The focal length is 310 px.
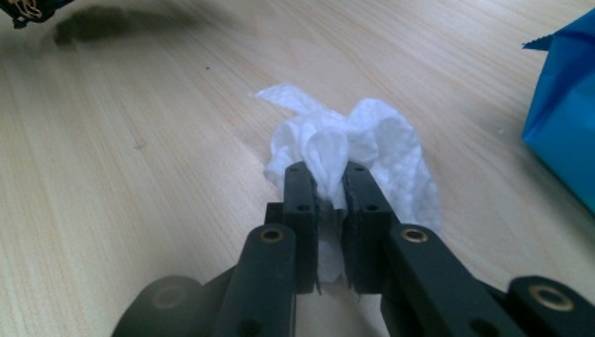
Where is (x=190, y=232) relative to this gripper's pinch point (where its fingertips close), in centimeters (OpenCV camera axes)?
(-4.9, 1.8, 0.3)

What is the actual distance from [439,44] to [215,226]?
15.2 centimetres

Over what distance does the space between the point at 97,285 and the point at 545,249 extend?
0.156 meters

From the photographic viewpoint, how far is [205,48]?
0.179 metres

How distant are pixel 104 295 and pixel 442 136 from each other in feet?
0.476

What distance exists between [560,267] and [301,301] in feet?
0.284

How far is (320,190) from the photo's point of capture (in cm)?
8.6

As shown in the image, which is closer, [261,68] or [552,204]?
[552,204]

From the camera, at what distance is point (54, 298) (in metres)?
0.105

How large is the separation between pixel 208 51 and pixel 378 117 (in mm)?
122

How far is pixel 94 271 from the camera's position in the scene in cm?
10.9

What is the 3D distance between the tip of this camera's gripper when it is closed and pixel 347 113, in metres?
0.046

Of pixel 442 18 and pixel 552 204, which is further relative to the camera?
pixel 442 18

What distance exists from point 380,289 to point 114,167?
12.2 centimetres

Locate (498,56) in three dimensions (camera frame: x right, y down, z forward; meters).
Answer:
(0.106, -0.058, 0.159)

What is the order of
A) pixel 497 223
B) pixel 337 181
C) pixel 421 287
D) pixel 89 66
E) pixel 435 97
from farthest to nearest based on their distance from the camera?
pixel 89 66 → pixel 435 97 → pixel 497 223 → pixel 337 181 → pixel 421 287

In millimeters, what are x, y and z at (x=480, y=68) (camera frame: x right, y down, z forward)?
(94, -51, 156)

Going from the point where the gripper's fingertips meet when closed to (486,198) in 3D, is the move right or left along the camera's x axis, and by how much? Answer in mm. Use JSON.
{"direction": "right", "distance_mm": 63}

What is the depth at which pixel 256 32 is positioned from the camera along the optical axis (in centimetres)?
18.4

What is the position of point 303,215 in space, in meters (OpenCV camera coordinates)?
(0.002, 0.011, 0.071)

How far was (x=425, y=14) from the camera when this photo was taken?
184mm

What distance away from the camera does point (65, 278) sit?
0.108 meters

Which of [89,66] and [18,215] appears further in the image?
[89,66]

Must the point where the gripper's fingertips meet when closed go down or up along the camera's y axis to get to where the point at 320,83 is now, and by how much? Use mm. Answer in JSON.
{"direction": "up", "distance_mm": 50}

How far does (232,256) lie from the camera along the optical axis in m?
0.109

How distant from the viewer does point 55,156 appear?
14.0 cm

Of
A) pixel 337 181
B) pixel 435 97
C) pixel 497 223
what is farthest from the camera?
pixel 435 97
